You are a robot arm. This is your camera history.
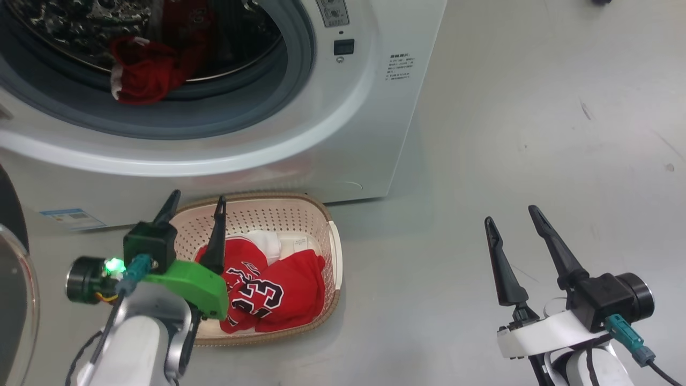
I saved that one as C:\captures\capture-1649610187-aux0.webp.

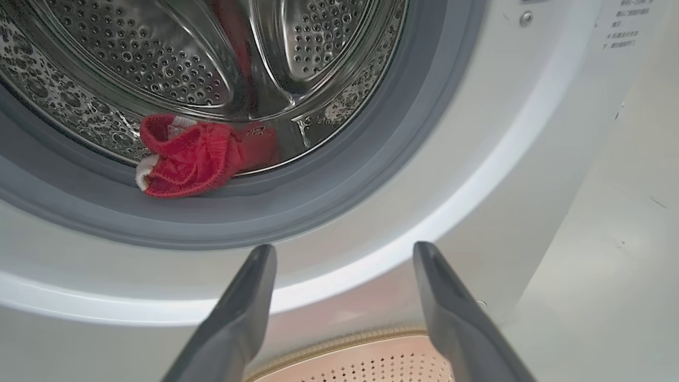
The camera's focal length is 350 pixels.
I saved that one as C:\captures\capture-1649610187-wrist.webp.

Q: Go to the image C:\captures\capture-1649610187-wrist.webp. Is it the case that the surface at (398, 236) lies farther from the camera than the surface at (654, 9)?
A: yes
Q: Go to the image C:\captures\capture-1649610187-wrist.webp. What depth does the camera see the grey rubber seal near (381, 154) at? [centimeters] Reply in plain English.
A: 24.1 cm, roughly.
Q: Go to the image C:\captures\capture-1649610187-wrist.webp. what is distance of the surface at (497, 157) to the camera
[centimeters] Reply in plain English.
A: The depth is 26.2 cm.
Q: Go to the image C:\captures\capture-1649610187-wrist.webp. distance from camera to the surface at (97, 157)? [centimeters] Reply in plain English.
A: It's 24.5 cm away.
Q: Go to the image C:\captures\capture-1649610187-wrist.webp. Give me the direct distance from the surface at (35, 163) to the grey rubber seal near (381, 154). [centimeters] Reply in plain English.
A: About 21.0 cm, straight-line.
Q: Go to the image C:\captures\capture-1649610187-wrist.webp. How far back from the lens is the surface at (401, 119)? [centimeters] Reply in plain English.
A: Looks like 23.0 cm.
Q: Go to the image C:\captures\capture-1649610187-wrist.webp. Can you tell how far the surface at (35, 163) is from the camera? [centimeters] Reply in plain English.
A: 20.2 cm from the camera.
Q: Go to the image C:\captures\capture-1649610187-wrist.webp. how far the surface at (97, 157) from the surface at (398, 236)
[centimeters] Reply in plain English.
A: Approximately 23.5 cm.
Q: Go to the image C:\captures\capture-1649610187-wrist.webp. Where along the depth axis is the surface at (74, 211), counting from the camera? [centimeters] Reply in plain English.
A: Its depth is about 21.6 cm.
